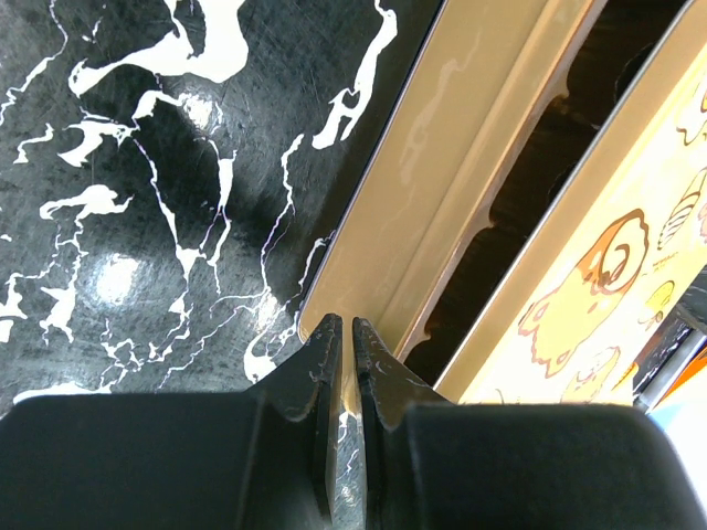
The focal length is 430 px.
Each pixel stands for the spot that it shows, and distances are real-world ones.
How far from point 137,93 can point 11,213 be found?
49 millimetres

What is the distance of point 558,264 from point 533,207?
0.063 ft

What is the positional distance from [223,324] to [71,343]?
5.2 cm

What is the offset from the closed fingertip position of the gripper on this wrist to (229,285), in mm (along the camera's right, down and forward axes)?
(-46, -13, 16)

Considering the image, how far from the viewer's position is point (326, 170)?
162 mm

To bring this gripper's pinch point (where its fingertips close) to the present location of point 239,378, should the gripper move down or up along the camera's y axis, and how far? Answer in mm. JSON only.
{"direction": "down", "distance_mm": 29}

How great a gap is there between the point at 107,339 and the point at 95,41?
3.78 inches

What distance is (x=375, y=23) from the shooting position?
14.4 centimetres

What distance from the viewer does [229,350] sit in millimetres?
181

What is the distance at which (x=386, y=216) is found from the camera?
15.4 cm

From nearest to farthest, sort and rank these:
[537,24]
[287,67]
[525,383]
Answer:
1. [537,24]
2. [287,67]
3. [525,383]

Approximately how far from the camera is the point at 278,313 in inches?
7.25

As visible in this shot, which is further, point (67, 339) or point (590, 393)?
point (590, 393)

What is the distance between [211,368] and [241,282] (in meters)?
0.042

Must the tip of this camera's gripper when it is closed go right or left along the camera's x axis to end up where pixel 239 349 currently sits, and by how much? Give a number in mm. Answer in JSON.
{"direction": "left", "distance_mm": 47}

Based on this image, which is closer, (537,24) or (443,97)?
(537,24)

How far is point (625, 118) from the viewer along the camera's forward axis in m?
0.116

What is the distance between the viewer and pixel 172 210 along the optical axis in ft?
0.463

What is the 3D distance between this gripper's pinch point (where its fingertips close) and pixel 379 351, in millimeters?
38

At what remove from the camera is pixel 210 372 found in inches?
7.15

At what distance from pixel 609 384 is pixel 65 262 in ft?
0.923

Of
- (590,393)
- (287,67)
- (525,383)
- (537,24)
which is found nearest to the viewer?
(537,24)

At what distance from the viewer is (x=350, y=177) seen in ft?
0.554

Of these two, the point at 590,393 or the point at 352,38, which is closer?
the point at 352,38

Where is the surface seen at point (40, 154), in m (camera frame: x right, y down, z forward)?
(-0.086, -0.031, 0.116)

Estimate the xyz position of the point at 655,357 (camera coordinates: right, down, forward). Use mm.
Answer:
(343, 101, 487)

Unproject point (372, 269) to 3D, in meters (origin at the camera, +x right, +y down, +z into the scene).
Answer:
(0.006, 0.000, 0.155)
